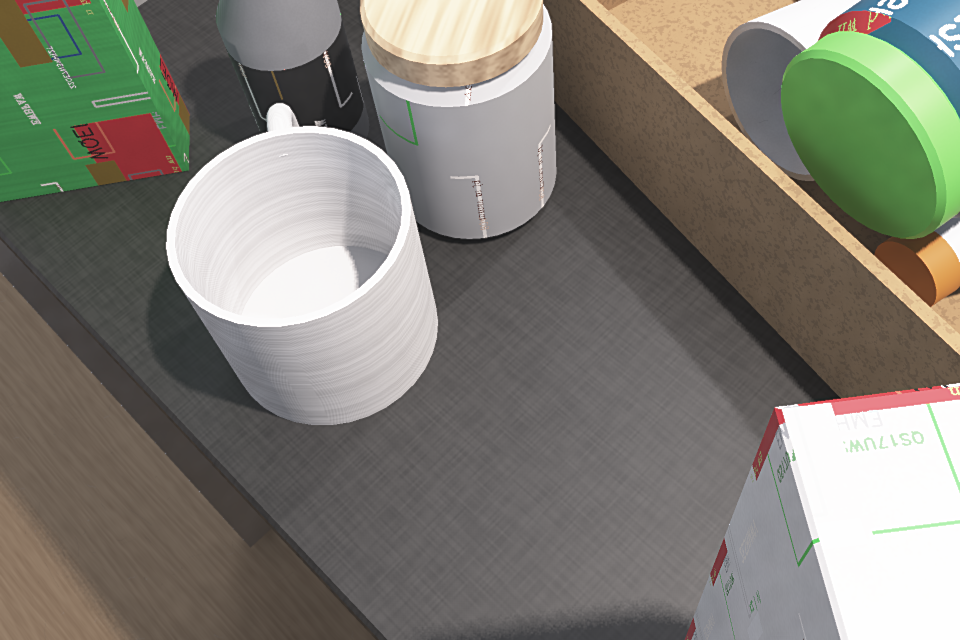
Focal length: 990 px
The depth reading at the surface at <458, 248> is 16.9 inches.
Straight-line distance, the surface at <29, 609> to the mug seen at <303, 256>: 35.2 inches.
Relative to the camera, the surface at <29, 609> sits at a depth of 44.3 inches.
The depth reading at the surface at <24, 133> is 17.0 inches.
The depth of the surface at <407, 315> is 14.3 inches.
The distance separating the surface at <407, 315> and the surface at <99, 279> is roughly 6.4 inches.
